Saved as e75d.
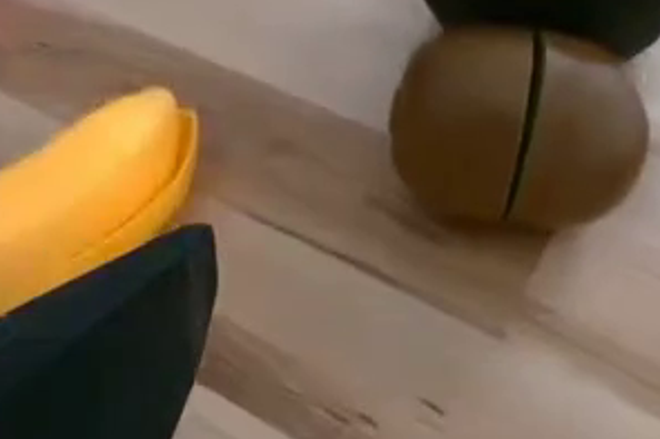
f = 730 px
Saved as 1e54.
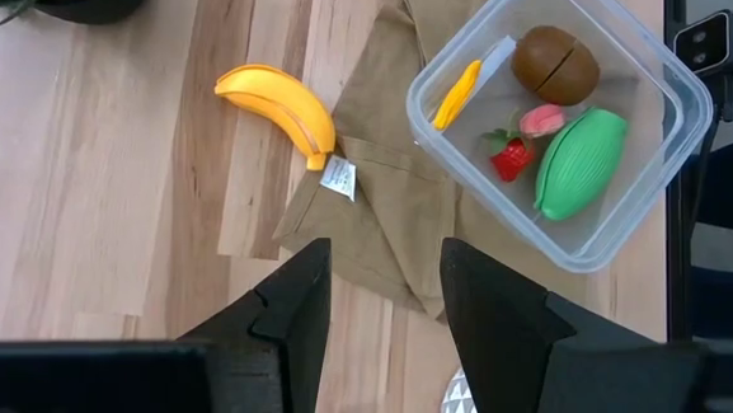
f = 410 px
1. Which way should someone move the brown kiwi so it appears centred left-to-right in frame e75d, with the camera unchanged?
left
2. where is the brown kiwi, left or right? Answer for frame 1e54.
right
